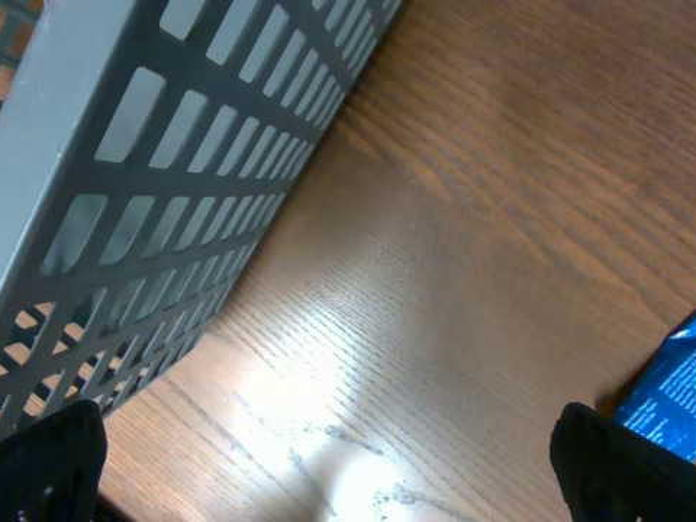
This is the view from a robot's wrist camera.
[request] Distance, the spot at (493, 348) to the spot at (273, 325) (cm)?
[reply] About 16.3 centimetres.
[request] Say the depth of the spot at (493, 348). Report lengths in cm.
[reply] About 33.3 centimetres.
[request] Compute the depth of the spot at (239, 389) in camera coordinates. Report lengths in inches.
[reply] About 14.8 inches.
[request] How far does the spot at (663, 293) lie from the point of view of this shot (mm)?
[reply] About 307 millimetres.
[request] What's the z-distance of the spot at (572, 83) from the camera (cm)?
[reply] About 30.7 centimetres.
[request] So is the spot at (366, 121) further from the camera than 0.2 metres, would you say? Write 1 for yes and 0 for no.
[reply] 1
